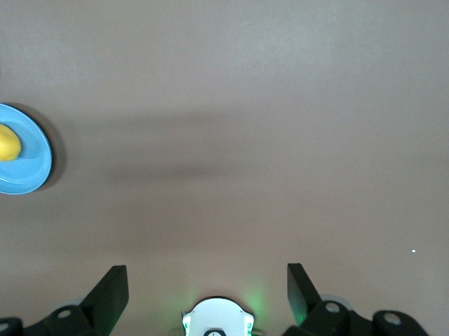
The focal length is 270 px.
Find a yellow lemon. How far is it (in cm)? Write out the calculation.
Pixel: (10, 143)
Edge pixels: (10, 129), (10, 160)
Size in the image = 160 − 129 = 31 px
True size ≈ 6.2 cm
Depth = focal length × true size / size in the image = 270 × 6.2 / 31 = 54.0 cm
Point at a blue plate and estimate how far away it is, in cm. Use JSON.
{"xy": [24, 174], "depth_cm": 59.1}
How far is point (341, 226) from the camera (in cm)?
61.3
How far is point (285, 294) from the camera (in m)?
0.681
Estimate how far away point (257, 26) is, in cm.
48.4
